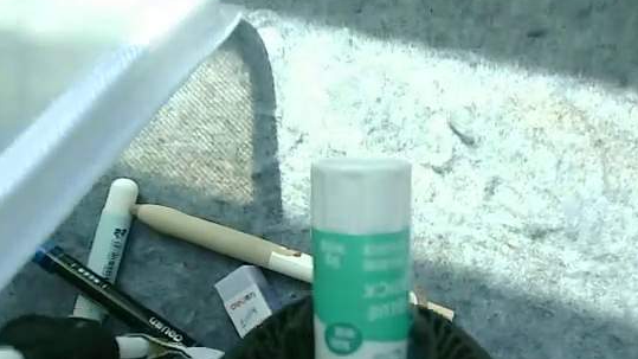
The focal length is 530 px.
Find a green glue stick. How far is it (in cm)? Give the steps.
Location: (359, 237)
Edge pixels: (314, 328), (408, 328)
Size in pixels = 408 - 314 = 94 px
Actual size ≈ 2.0 cm
Distance = focal length × actual size / size in pixels = 530 × 2.0 / 94 = 11.3 cm
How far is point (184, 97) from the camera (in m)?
0.243
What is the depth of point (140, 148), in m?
0.242
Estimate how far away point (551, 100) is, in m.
0.224
